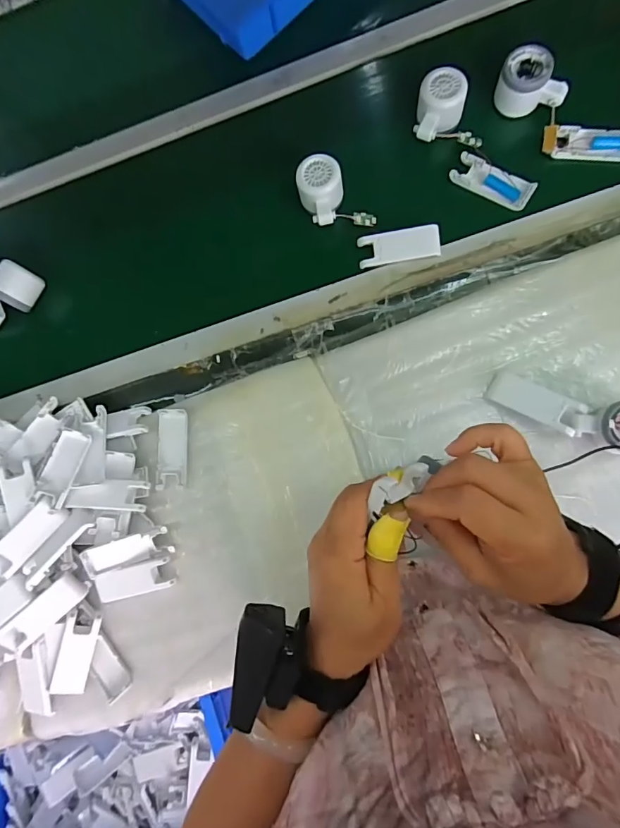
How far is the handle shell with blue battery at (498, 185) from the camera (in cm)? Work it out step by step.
Opposite edges: (450, 170), (527, 204)
Physical size ~ 11.0 cm
Apparent size = sqrt((527 - 450)**2 + (204 - 170)**2) = 84 px
Focal length ~ 440 px
Depth = focal length * physical size / apparent size = 440 * 11.0 / 84 = 57.6 cm
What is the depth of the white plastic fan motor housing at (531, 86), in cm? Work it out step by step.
Opposite edges: (494, 89), (568, 89)
Physical size ~ 9.6 cm
Apparent size = 568 - 494 = 74 px
Depth = focal length * physical size / apparent size = 440 * 9.6 / 74 = 57.1 cm
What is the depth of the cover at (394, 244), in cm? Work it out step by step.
Opposite edges: (359, 247), (439, 233)
Physical size ~ 10.7 cm
Apparent size = sqrt((439 - 359)**2 + (247 - 233)**2) = 81 px
Depth = focal length * physical size / apparent size = 440 * 10.7 / 81 = 58.1 cm
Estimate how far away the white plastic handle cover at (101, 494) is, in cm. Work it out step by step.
Opposite edges: (67, 494), (147, 496)
Physical size ~ 10.1 cm
Apparent size = sqrt((147 - 67)**2 + (496 - 494)**2) = 80 px
Depth = focal length * physical size / apparent size = 440 * 10.1 / 80 = 55.5 cm
